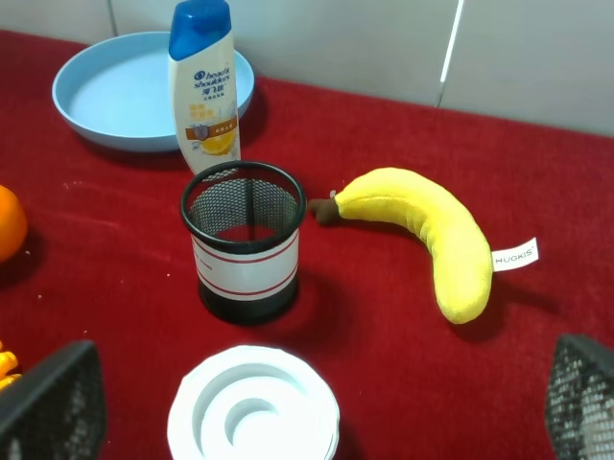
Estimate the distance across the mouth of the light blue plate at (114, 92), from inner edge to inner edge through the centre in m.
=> 0.196m.
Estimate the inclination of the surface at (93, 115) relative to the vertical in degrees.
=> 87 deg.
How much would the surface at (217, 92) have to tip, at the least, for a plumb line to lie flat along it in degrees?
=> 0 deg.
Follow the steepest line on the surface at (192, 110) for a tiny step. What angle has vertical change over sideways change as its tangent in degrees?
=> 90 deg.
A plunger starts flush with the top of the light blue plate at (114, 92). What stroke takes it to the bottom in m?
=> 0.028m.
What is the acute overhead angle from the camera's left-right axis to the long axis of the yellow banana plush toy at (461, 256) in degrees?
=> 50 deg.
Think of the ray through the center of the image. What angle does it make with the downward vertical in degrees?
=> 44 deg.
